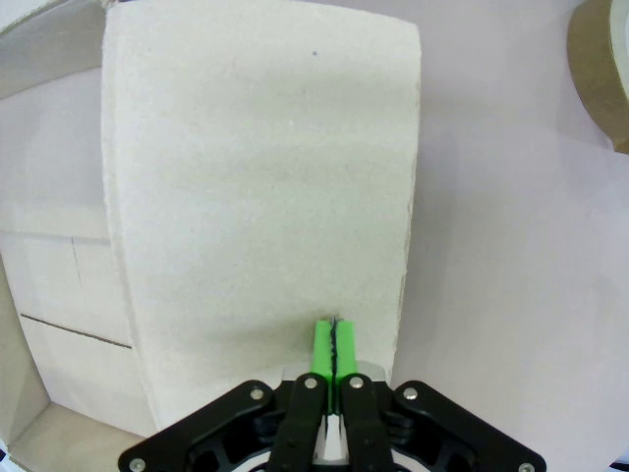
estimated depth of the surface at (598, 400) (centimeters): 23.4
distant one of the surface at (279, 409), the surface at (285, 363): surface at (285, 363)
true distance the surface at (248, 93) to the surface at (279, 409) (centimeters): 9.6
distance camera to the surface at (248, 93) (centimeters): 10.2
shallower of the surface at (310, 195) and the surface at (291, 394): surface at (291, 394)
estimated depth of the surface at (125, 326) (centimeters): 25.2
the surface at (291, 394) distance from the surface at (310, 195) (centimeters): 6.3
